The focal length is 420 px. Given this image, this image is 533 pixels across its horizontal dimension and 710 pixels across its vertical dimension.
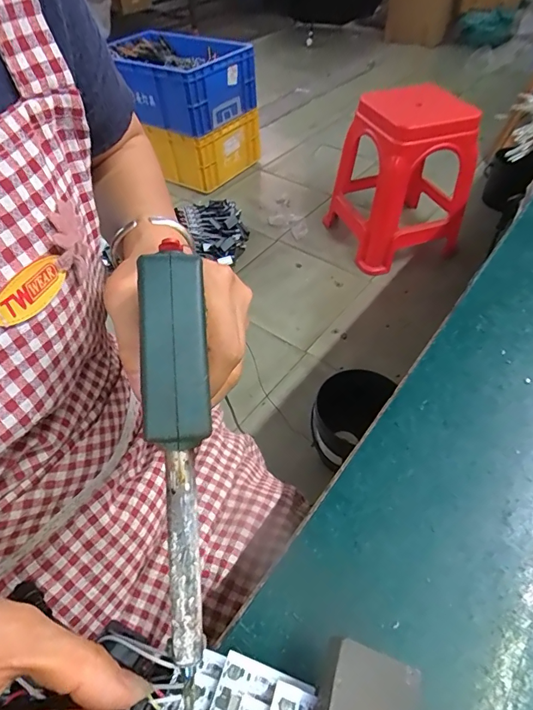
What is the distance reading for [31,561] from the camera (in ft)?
0.807

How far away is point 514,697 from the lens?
0.190 m

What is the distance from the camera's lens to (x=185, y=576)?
164 millimetres

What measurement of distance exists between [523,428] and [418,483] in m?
0.086

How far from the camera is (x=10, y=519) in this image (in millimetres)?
244

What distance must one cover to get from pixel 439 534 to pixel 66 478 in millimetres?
227

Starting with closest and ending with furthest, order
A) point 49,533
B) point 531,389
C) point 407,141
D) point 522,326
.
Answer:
1. point 49,533
2. point 531,389
3. point 522,326
4. point 407,141

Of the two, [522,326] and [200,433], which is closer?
[200,433]

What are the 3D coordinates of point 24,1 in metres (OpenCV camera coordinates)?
(-0.109, -0.158, 0.188)

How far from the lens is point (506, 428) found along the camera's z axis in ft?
0.908

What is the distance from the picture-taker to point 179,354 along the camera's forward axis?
0.170 metres

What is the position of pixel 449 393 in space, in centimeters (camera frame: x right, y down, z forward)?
(12.9, 2.7, 29.5)

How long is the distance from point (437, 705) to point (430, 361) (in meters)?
0.203

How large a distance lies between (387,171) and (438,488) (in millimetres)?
1229

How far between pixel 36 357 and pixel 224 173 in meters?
1.801

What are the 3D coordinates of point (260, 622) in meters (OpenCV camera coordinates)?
(-0.003, 0.134, 0.210)

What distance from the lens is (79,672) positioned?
168 mm

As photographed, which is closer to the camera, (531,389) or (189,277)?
(189,277)

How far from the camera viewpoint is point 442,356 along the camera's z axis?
12.53 inches

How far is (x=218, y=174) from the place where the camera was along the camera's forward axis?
1.792 metres

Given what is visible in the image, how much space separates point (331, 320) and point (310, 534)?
1148 mm

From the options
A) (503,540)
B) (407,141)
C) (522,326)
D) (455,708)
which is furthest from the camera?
(407,141)

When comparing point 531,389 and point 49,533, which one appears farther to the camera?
point 531,389
